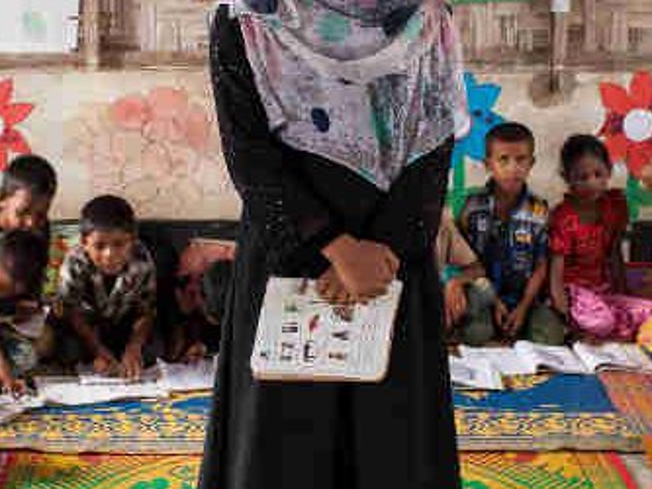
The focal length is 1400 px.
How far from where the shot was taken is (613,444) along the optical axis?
4.30 metres

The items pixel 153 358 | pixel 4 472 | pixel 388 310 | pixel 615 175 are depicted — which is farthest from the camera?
pixel 615 175

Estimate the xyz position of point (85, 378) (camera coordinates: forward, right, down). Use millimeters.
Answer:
(4734, -818, 455)

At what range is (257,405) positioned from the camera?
105 inches

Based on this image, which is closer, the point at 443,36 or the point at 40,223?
the point at 443,36

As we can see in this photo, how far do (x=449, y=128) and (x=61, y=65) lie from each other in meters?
3.22

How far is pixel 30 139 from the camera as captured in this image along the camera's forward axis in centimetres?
570

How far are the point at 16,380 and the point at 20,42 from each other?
163 cm

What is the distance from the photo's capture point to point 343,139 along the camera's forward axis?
8.70 feet

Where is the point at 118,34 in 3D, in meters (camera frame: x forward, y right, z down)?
(5.62, -0.84, -0.85)

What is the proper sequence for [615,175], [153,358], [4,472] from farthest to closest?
[615,175]
[153,358]
[4,472]

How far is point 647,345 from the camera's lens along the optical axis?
5158mm

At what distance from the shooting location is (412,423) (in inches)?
107

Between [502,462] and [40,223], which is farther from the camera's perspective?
[40,223]

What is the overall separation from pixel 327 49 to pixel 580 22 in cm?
321

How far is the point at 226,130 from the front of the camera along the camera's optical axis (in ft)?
8.68

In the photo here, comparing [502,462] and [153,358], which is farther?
[153,358]

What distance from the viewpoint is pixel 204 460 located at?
2.89 metres

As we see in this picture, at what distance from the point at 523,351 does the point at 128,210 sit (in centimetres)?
151

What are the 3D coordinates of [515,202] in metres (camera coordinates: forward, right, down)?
(5.34, 0.72, -0.16)

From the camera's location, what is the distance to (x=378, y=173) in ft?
8.76

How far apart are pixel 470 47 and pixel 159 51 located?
4.15 ft

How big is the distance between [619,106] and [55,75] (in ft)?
7.54
